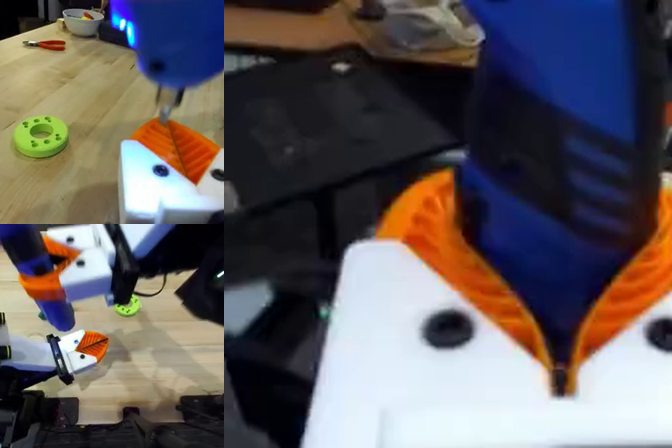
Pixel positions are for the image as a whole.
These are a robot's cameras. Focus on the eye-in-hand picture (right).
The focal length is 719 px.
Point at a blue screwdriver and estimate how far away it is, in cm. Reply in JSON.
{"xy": [562, 124], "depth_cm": 16.3}
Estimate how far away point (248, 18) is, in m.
1.59
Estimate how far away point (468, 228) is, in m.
0.17
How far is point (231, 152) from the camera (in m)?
0.90
